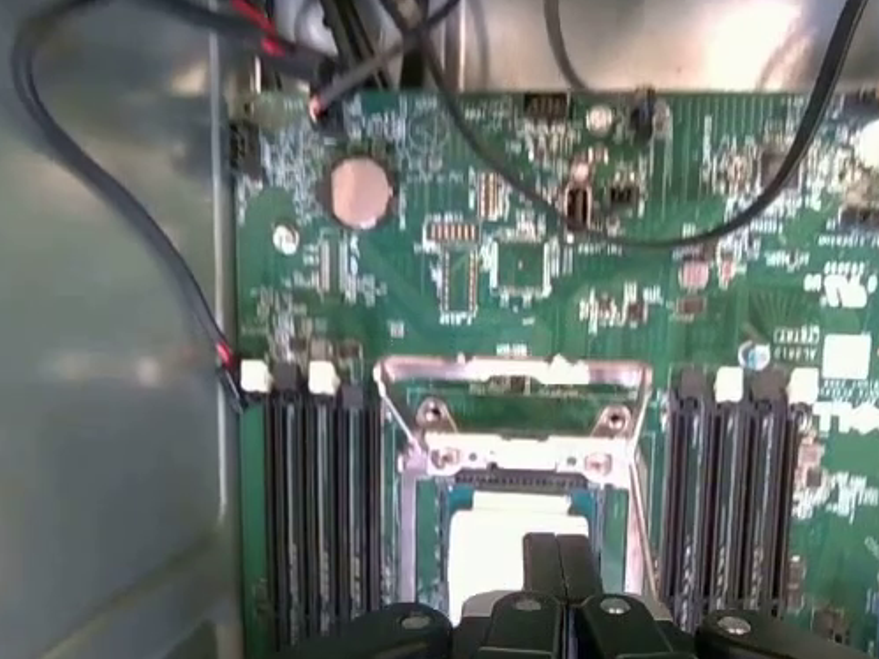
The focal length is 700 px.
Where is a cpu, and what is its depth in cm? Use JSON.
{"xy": [488, 541], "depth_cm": 21.2}
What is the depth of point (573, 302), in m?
0.210
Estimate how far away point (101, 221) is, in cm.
15.8
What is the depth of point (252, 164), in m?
0.211
